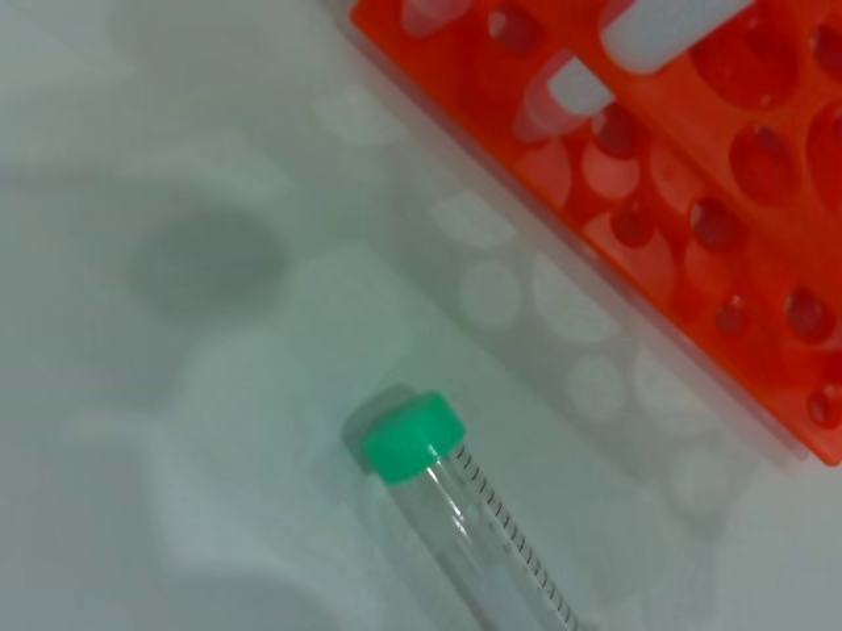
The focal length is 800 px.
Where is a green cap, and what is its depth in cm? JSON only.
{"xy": [416, 434], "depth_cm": 16.3}
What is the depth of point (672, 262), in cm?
20.2
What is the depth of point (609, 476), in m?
0.20
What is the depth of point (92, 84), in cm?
17.0
